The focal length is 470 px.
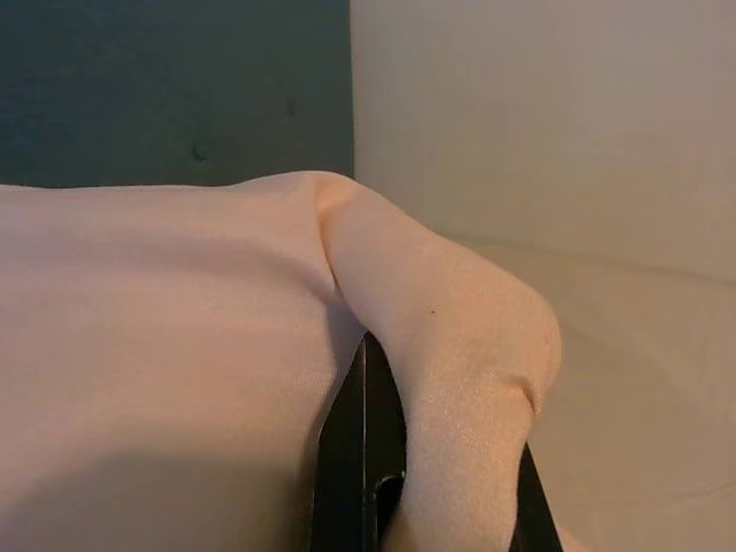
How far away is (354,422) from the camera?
70mm

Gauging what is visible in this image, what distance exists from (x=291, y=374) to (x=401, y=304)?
0.028 metres

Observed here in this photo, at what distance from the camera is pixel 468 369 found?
0.070 m

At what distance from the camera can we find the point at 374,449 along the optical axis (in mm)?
66

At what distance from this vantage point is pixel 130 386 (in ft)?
0.279

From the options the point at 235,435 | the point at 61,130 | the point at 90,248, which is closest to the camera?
the point at 235,435

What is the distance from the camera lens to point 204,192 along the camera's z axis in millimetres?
120

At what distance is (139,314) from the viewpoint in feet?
0.323

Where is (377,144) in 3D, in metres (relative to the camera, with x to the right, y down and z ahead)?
(0.017, -0.235, 0.867)

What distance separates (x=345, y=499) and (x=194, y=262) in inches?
2.66

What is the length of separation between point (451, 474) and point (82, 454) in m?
0.059

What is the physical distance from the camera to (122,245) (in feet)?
0.344

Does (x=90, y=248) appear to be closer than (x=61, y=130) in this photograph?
Yes

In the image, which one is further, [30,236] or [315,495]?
[30,236]

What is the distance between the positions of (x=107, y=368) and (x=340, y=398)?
0.153 feet

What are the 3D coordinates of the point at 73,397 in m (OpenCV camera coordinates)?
(-0.052, 0.022, 0.081)

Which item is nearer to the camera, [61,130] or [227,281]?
[227,281]

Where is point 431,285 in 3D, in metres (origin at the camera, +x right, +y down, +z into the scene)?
(0.011, 0.003, 0.085)

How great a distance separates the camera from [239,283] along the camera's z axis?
10.9 centimetres

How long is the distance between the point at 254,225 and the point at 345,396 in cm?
5.3

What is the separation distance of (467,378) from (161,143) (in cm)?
47.1

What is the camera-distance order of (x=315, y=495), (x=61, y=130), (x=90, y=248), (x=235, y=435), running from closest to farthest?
1. (x=315, y=495)
2. (x=235, y=435)
3. (x=90, y=248)
4. (x=61, y=130)

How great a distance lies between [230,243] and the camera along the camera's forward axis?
10.9cm
